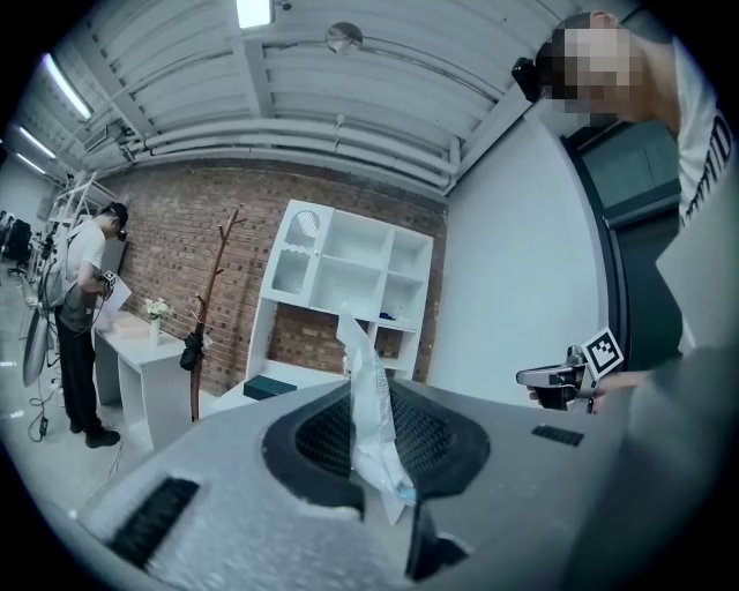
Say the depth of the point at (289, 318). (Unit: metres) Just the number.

1.24

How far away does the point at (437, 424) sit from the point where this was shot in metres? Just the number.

0.06

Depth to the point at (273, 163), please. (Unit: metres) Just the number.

1.37

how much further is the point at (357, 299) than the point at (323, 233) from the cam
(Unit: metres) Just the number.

0.24

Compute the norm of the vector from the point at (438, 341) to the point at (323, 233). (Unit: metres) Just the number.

1.21

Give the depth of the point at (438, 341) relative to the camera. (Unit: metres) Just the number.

1.38

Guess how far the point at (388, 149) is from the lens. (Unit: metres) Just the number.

1.10

